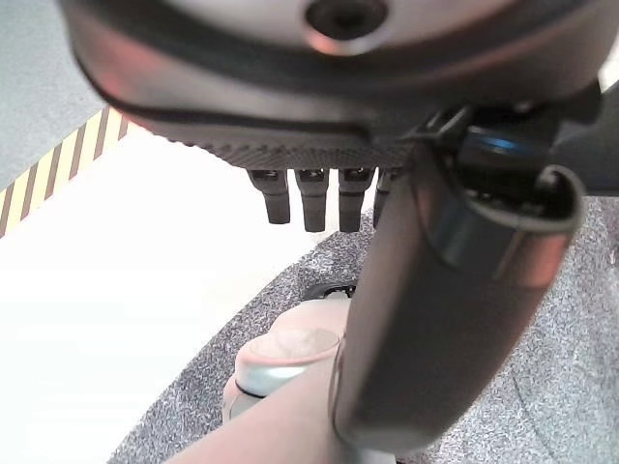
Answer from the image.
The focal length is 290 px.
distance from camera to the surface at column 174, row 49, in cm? 4.7 cm.
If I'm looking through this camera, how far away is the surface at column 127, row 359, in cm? 49.0 cm.
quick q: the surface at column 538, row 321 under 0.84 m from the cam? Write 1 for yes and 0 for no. 1
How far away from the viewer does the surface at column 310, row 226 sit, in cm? 22.7 cm.
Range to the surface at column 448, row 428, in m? 0.081 m.
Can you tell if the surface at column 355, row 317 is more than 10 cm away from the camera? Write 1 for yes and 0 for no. 0
